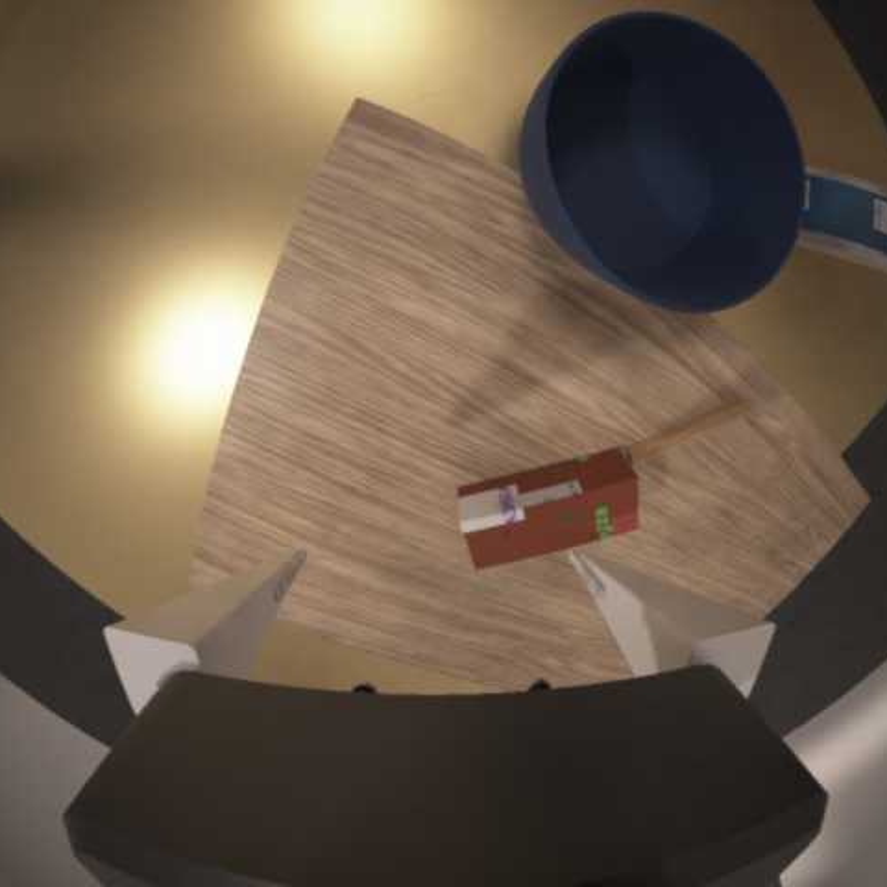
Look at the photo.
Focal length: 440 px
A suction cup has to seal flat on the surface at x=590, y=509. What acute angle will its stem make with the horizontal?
Approximately 90 deg
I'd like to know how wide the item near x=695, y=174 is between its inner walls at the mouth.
Approximately 11.2 cm
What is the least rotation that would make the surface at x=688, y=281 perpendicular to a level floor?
Approximately 5 deg
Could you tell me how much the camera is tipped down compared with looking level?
Approximately 61 deg
